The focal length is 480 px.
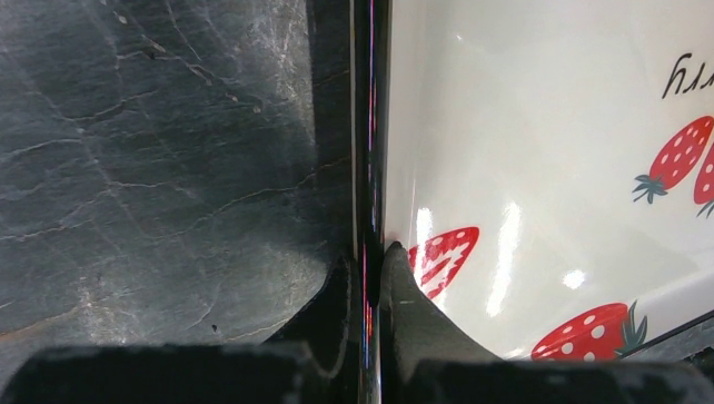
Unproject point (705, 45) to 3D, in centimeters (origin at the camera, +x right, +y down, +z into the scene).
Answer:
(12.3, -5.5, 16.2)

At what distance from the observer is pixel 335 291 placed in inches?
4.21

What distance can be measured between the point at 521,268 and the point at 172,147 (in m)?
0.14

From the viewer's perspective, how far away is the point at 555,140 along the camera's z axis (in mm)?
158

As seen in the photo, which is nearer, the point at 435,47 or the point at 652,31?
the point at 435,47

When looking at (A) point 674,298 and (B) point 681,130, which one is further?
(A) point 674,298

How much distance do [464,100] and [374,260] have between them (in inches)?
2.06

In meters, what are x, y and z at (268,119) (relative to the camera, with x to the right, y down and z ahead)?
(-0.021, -0.020, 0.116)

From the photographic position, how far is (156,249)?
12.3 centimetres

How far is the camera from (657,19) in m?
0.15

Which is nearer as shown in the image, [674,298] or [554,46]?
[554,46]

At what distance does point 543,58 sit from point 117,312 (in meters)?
0.14

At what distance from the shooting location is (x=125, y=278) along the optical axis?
0.12 metres

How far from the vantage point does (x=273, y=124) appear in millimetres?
117

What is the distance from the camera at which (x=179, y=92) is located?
10.4 cm

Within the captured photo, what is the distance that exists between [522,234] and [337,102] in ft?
0.32

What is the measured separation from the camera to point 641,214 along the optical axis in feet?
0.68

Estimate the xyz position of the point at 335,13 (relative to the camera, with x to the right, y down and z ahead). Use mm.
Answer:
(-5, -42, 108)

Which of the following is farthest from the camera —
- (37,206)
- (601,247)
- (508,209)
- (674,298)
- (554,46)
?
(674,298)

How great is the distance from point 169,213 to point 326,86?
4.9cm

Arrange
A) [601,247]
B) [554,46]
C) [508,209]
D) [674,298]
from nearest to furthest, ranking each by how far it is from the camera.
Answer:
[554,46] < [508,209] < [601,247] < [674,298]

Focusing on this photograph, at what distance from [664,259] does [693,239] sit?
20 mm

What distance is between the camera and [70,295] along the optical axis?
0.12 metres
